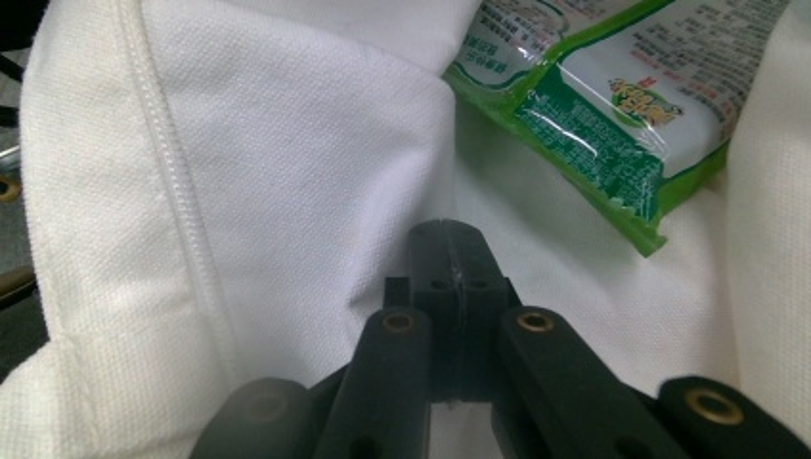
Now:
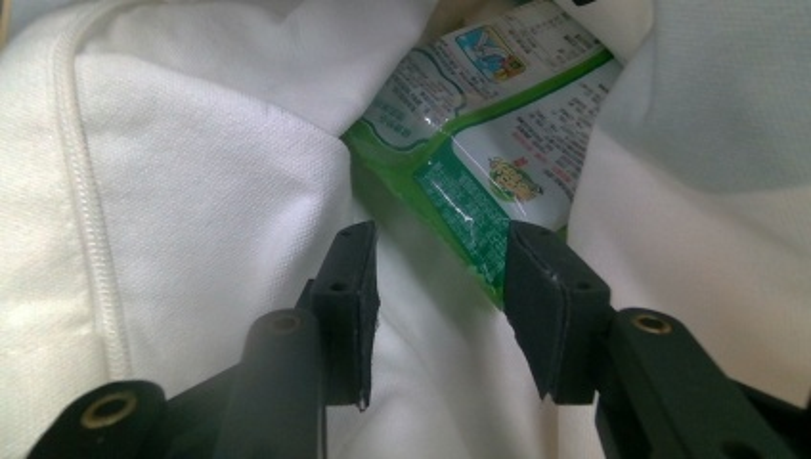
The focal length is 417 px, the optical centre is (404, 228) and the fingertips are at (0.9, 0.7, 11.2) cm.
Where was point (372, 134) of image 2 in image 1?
[462, 75]
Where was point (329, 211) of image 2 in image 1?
[438, 166]
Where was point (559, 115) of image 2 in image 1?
[686, 26]
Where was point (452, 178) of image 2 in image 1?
[562, 111]
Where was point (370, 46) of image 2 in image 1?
out of view
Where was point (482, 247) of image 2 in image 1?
[610, 185]
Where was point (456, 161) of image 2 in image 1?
[566, 90]
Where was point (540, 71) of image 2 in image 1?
out of view
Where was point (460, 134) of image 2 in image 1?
[566, 60]
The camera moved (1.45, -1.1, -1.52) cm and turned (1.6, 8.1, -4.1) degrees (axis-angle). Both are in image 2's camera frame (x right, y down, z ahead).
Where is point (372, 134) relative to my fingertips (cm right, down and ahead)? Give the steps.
Match in image 1: (462, 75)
Lens distortion: small
With the camera's turn undone = (462, 75) rotated by (-1.6, -8.1, 4.1) degrees = (413, 92)
Disparity in y = 92 - 134 = -42 px
Pixels from centre = 92 - 228 = -136 px
Depth = (focal length * move down - pixels from centre * move ahead) / disparity = (417 * (-1.1) - (-136) * (-1.52)) / (-42) = (-458.7 - 206.72) / (-42) = -665.42 / (-42) = 15.8 cm
Right of the camera = (x - centre x) * depth / focal length = (372 - 404) * 15.8 / 417 = -1.2 cm
Down from the camera = (y - centre y) * depth / focal length = (134 - 228) * 15.8 / 417 = -3.6 cm
From the fingertips = (right, down, depth) - fingertips = (-1.2, -3.6, 15.8) - (0.9, 0.7, 11.2) = (-2.1, -4.3, 4.6) cm
Would closing now pinch that exact spot? no
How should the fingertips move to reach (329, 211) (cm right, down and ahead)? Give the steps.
Match in image 1: (438, 166)
Lens distortion: small
With the camera's turn undone = (438, 166) rotated by (-1.6, -8.1, 4.1) degrees = (383, 178)
Disparity in x = 383 - 329 = 54 px
Pixels from centre = 383 - 404 = -21 px
Depth = (focal length * move right - pixels from centre * move ahead) / disparity = (417 * 1.45 - (-21) * (-1.52)) / 54 = (604.65 - 31.92) / 54 = 572.73 / 54 = 10.6 cm
Right of the camera = (x - centre x) * depth / focal length = (329 - 404) * 10.6 / 417 = -1.9 cm
Down from the camera = (y - centre y) * depth / focal length = (211 - 228) * 10.6 / 417 = -0.4 cm
From the fingertips = (right, down, depth) - fingertips = (-1.9, -0.4, 10.6) - (0.9, 0.7, 11.2) = (-2.8, -1.1, -0.6) cm
Would closing now pinch that exact spot? maybe
